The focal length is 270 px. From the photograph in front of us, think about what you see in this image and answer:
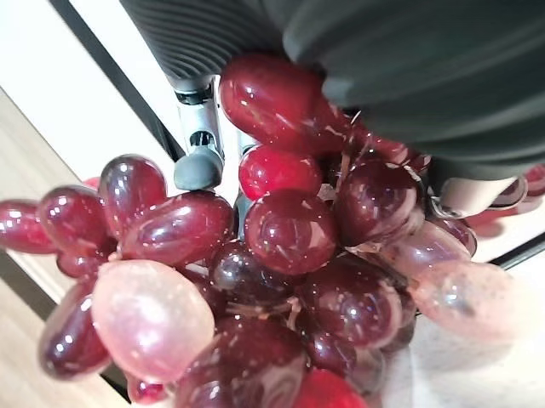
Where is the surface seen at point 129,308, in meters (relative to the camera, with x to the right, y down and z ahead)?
(-0.038, 0.022, 0.069)

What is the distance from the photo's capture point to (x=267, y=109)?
0.07 meters

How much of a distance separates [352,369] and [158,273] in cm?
6.4

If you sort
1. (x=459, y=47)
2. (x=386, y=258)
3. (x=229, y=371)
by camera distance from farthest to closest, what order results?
(x=386, y=258)
(x=229, y=371)
(x=459, y=47)

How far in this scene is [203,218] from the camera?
0.258 feet

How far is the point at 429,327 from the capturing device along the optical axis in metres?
0.10

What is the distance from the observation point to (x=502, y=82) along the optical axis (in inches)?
1.56

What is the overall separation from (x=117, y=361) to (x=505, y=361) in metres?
0.11

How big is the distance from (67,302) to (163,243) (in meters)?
0.04

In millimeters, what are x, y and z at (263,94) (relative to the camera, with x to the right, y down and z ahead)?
(-3, -30, 63)

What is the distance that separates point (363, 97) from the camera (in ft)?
0.17

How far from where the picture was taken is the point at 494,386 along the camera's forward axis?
74 millimetres

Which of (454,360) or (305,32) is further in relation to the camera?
(454,360)

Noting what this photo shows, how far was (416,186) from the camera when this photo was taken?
0.07m

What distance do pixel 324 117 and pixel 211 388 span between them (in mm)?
72

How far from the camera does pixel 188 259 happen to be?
80mm

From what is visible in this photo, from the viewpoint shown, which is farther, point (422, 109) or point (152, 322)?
point (152, 322)

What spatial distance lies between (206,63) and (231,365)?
0.08 metres

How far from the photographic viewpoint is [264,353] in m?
0.07

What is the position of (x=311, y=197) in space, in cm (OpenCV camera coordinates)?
(1.0, -0.7, 7.5)

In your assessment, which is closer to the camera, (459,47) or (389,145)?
(459,47)

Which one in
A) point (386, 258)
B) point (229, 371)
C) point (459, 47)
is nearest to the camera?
point (459, 47)

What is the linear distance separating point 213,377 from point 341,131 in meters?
0.07
